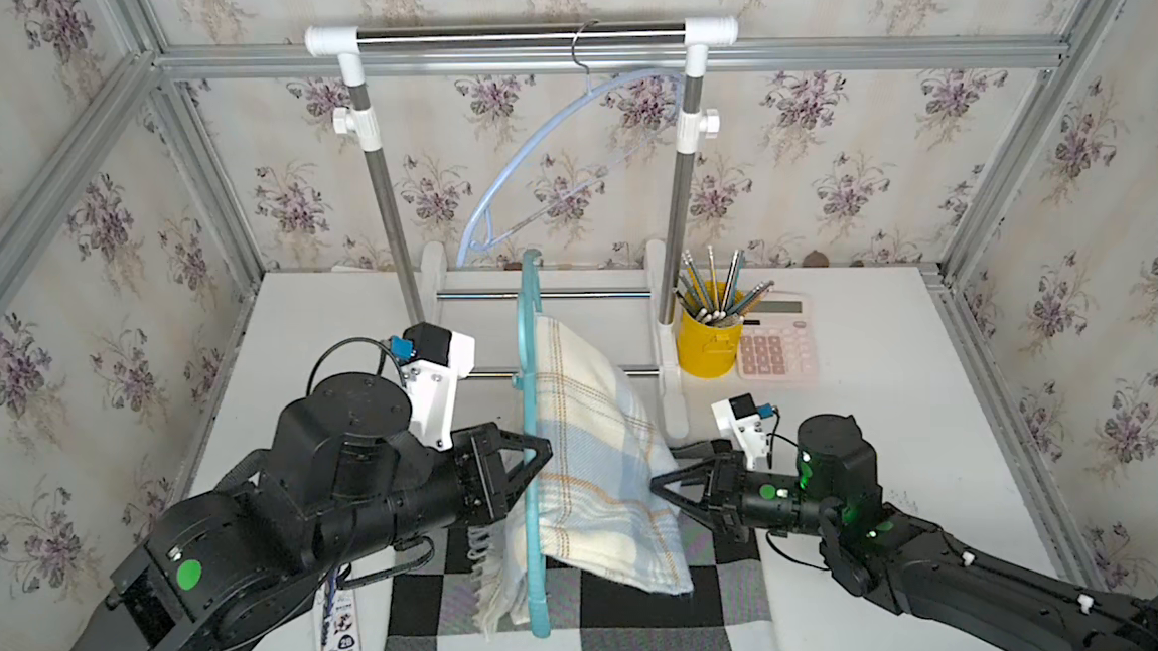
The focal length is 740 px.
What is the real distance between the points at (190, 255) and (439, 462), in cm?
78.8
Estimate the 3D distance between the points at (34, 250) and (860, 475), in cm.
81.6
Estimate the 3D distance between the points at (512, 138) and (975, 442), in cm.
79.8
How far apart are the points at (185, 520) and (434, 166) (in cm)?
81.8
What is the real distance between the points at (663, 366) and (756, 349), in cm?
15.3
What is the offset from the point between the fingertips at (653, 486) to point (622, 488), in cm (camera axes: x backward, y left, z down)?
5.2, 3.6, -0.8
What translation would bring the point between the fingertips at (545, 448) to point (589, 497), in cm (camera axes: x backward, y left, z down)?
-8.5, -3.7, 5.8
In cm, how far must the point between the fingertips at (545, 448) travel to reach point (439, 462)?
11.3
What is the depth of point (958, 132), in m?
1.086
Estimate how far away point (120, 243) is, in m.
0.926
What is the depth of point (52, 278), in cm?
89.1
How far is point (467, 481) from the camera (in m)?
0.501
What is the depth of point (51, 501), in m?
0.805
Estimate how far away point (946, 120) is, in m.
1.080
